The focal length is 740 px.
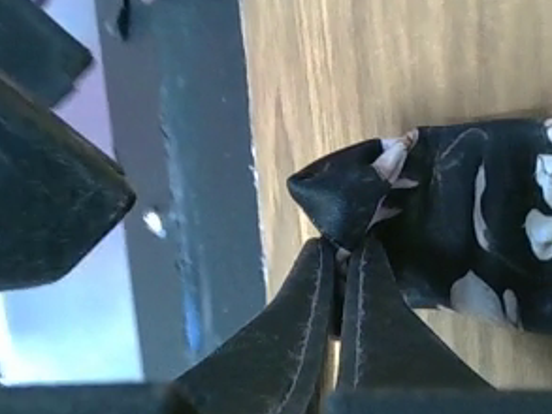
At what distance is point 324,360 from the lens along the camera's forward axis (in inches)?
3.56

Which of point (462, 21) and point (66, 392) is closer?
point (66, 392)

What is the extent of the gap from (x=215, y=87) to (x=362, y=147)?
10.3 centimetres

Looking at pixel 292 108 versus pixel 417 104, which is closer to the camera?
pixel 417 104

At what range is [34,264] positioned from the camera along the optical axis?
0.233 feet

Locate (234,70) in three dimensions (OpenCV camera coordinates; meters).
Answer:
(-0.012, -0.040, 0.220)

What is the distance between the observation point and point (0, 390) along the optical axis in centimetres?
3.7

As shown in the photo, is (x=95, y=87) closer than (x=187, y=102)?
No

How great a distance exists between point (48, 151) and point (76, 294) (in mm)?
379

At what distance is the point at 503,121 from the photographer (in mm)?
123

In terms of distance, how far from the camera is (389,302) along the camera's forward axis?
0.353ft

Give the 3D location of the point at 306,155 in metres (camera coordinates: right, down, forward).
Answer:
(0.008, -0.013, 0.191)

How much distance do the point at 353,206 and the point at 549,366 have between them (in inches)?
1.80

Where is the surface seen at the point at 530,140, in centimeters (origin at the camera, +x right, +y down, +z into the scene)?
(4.1, -1.1, 11.5)

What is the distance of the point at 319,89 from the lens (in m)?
0.18

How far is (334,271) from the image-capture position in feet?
0.42

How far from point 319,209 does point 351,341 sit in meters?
0.04

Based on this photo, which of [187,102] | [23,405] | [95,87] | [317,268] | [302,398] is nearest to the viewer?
[23,405]

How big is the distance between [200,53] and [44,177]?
17.5 centimetres

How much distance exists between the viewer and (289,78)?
7.55 inches

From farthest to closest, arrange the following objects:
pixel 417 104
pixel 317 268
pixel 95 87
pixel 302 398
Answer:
pixel 95 87 > pixel 417 104 > pixel 317 268 > pixel 302 398

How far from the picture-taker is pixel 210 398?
7.7cm

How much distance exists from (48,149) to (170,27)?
19.3 centimetres
